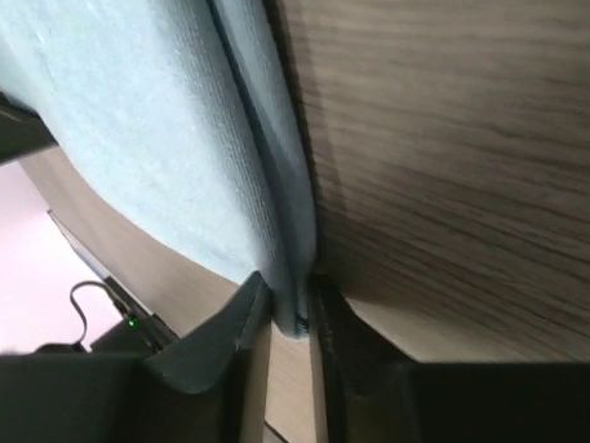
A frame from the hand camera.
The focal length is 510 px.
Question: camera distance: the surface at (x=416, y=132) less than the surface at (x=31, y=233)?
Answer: Yep

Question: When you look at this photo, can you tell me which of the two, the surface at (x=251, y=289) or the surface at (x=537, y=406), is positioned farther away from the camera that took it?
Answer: surface at (x=251, y=289)

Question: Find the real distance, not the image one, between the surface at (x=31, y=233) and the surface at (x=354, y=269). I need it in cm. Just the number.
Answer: 76.0

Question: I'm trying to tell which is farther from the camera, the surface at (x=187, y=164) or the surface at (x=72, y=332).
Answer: surface at (x=72, y=332)

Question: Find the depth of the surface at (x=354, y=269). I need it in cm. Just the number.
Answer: 13.2

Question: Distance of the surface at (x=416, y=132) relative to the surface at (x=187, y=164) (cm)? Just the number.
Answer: 7.9

